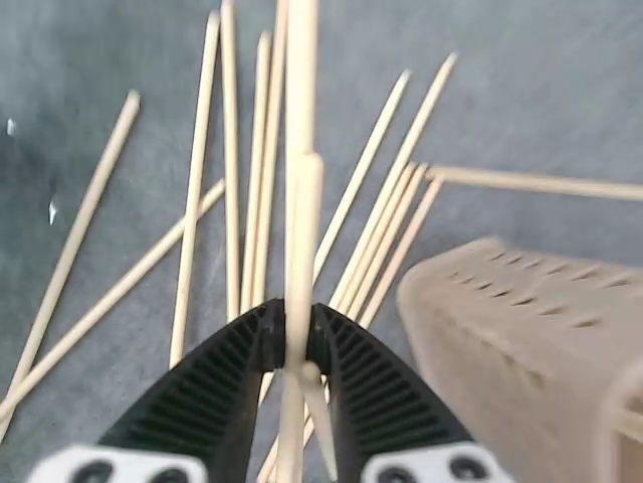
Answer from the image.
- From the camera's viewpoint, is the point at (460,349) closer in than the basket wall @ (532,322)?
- No.
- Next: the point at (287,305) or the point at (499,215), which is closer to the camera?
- The point at (287,305).
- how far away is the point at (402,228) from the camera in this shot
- Approx. 26.1 cm.
